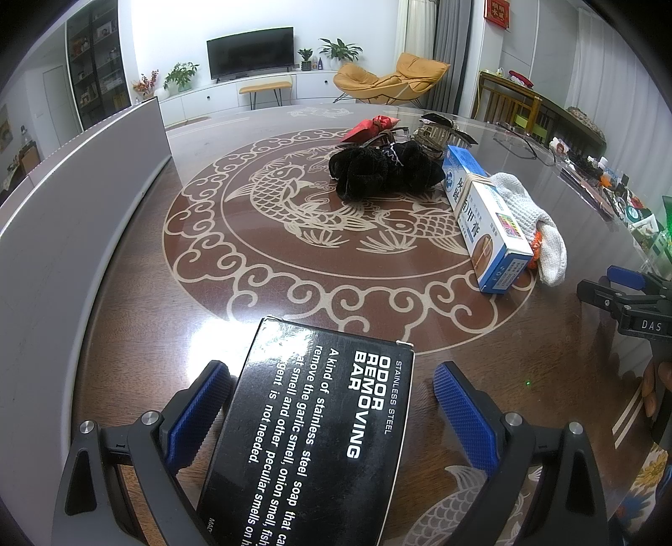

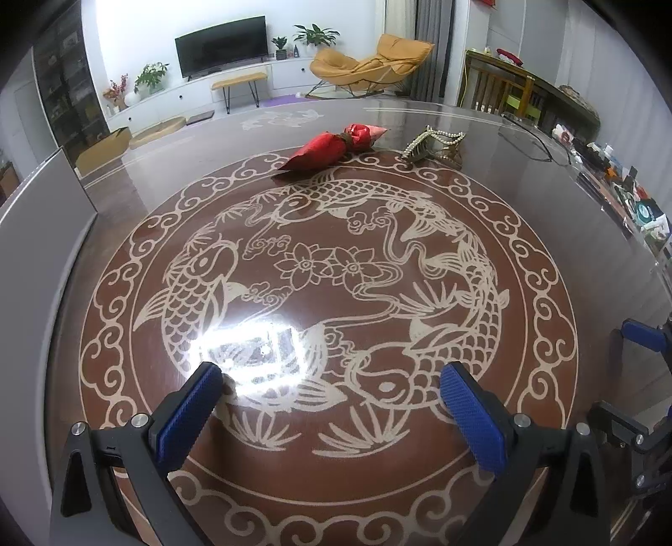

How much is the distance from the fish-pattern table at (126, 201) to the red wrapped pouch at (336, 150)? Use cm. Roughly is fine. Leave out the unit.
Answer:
24
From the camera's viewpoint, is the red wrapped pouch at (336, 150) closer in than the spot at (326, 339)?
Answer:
No
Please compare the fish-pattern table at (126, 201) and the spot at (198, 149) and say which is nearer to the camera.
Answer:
fish-pattern table at (126, 201)
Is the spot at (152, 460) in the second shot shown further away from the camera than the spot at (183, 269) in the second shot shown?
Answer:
No
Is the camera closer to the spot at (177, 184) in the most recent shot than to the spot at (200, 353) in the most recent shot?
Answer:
No
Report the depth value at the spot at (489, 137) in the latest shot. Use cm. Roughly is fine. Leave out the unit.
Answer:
30
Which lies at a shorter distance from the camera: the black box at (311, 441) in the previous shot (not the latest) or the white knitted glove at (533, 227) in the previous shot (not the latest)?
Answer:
black box
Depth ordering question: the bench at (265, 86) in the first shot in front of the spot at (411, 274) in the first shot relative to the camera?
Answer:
No
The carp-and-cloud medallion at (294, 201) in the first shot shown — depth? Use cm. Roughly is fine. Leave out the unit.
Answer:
21
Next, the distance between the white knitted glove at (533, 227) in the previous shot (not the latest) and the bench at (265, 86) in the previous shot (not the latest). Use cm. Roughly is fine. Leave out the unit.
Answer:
277
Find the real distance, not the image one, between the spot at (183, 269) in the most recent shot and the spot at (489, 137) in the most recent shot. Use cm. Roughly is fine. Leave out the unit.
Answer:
45
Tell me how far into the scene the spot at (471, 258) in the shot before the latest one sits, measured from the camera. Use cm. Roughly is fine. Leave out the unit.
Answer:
17
